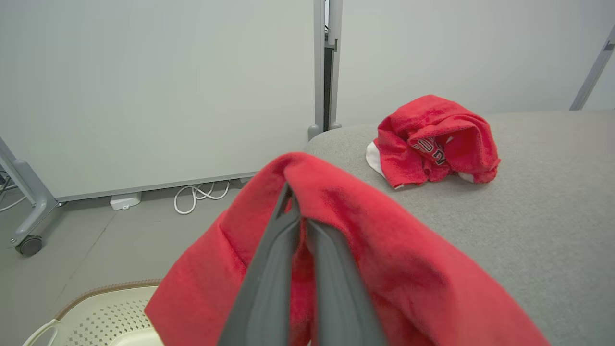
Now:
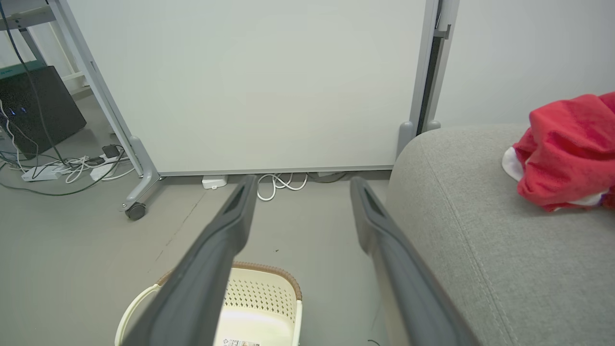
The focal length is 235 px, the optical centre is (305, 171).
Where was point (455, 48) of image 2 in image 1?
[343, 58]
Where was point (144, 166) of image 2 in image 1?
[36, 193]
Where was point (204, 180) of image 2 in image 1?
[113, 201]
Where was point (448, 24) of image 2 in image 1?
[335, 38]
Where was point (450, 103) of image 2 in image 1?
[348, 106]
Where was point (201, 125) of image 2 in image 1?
[100, 141]
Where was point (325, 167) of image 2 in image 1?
[246, 173]
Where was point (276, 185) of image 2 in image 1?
[196, 197]
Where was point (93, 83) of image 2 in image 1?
out of view
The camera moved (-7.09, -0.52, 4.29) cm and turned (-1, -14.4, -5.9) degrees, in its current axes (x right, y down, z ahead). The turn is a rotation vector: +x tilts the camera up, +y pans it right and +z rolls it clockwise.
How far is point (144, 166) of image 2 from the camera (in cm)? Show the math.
In image 1: (36, 193)
Lens distortion: too large to triangulate
Depth by eye ≈ 89.0 cm
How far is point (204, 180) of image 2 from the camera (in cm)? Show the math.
In image 1: (113, 201)
Lens distortion: small
Without the rotation = (113, 201) rotated by (1, 14.4, 5.9) degrees = (195, 179)
Disparity in x = 195 - 204 = -9 px, too small to triangulate
Depth by eye ≈ 93.3 cm
